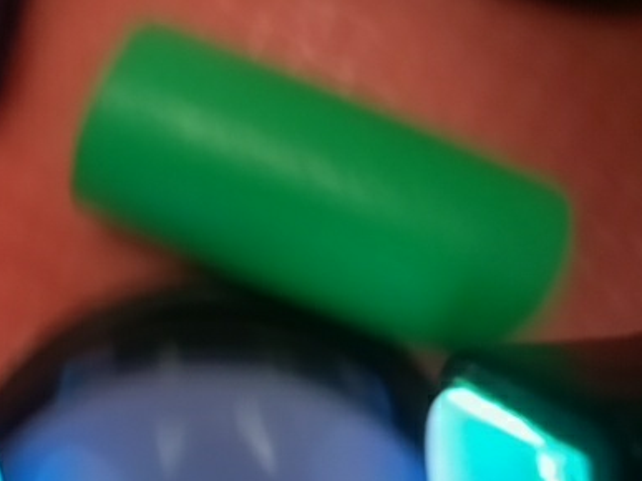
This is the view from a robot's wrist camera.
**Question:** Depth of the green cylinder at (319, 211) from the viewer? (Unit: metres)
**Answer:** About 0.071 metres

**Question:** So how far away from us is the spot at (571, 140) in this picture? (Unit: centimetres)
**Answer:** About 10.6 centimetres

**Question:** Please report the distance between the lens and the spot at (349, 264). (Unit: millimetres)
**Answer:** About 73 millimetres

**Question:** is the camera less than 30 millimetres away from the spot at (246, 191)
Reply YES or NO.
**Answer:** NO

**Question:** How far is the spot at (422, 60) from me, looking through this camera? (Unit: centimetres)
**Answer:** About 10.2 centimetres

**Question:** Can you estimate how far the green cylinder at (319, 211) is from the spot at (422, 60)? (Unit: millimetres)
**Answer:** About 46 millimetres

